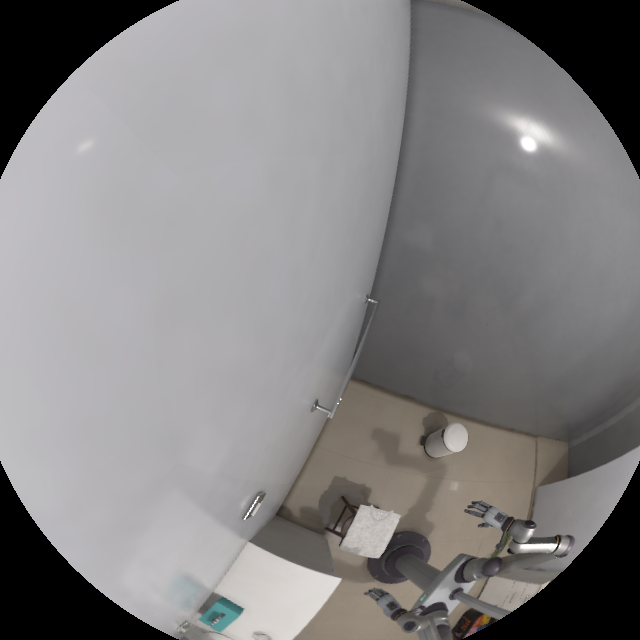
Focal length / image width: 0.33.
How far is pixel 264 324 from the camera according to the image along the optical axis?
19.3 centimetres

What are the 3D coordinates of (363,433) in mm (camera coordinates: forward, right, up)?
(1614, 376, -981)

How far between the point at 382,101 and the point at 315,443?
1.972 meters

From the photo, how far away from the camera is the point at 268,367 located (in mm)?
233

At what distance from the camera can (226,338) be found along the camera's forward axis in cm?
14.5

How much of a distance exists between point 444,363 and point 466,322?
42.0cm

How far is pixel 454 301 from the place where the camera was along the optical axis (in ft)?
3.196

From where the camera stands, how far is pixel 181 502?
12.1cm

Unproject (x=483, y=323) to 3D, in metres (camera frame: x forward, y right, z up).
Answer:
(0.957, 0.940, -0.020)

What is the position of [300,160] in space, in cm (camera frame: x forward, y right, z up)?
(14.1, -1.6, 13.3)

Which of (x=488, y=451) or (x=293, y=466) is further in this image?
(x=488, y=451)

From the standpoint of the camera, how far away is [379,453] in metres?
1.487

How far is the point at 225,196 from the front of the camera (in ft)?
0.314

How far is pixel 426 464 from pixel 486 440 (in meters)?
0.785

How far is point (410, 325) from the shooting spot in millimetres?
1231

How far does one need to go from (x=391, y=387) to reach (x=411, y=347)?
630mm

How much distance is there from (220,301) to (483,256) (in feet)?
3.490

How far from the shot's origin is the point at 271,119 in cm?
9.0

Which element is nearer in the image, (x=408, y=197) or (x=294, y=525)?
(x=408, y=197)

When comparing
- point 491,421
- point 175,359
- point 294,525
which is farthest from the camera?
point 491,421

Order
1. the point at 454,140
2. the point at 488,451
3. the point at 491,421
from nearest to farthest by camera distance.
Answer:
the point at 454,140 < the point at 488,451 < the point at 491,421

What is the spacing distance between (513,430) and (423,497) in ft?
4.556
